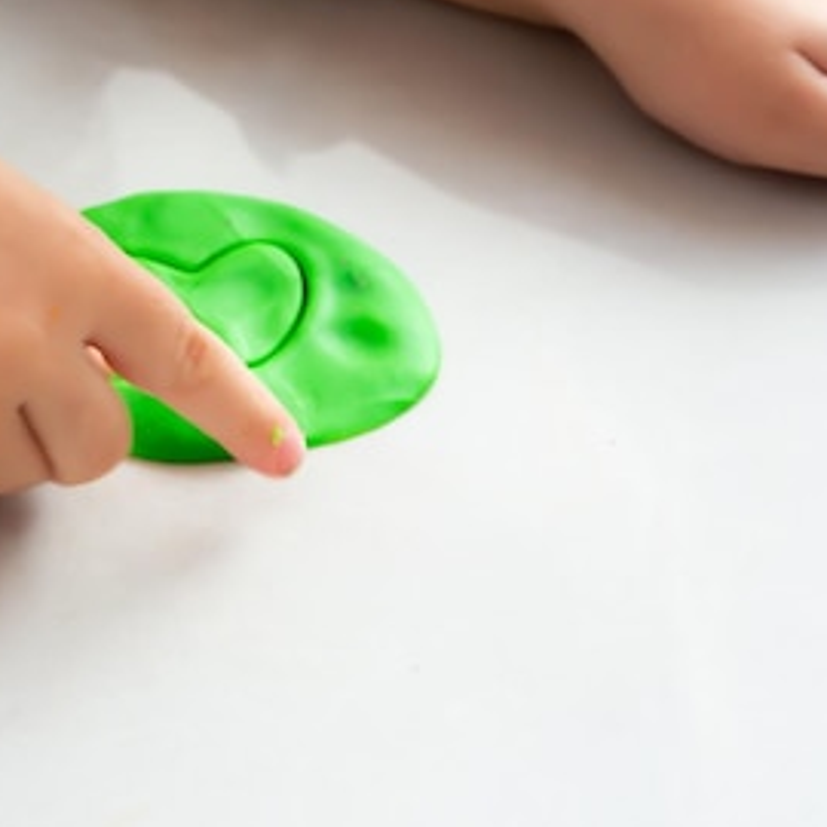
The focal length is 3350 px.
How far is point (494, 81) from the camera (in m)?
0.601
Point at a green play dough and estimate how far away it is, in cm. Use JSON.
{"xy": [280, 313], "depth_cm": 54.3}
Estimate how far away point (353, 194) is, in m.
0.573
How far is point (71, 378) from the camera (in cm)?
50.2
